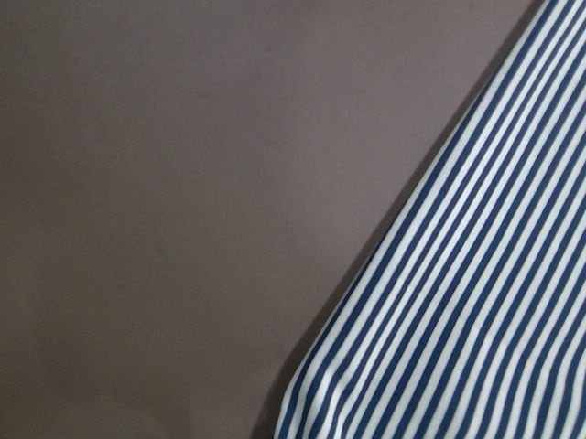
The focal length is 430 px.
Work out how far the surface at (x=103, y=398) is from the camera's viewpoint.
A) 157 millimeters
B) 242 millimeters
A)
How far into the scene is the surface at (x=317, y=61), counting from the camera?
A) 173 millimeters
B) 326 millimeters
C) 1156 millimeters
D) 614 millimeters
A)
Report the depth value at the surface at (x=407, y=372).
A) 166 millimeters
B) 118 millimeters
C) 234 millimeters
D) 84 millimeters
A)
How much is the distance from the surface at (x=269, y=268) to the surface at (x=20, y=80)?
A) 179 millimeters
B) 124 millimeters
B)
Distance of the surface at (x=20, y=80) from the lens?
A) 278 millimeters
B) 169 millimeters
B)
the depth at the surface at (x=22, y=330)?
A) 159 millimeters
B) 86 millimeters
A)
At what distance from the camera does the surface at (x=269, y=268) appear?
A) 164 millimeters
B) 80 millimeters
A)
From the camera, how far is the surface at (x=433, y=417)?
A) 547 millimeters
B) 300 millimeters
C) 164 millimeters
C)
